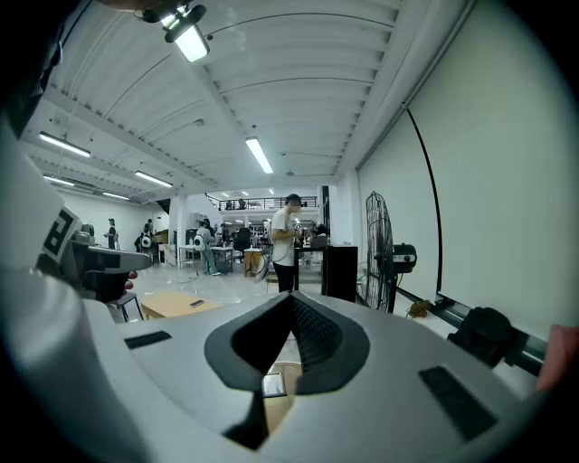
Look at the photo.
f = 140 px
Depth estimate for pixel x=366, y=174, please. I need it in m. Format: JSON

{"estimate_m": 2.538}

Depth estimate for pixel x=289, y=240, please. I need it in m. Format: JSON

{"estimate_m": 1.733}

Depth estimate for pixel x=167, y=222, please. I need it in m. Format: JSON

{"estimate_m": 4.703}

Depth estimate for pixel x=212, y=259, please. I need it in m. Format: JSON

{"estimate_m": 3.942}

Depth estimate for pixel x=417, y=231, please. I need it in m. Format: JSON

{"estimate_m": 1.245}

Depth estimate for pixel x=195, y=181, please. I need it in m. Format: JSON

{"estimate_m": 3.995}

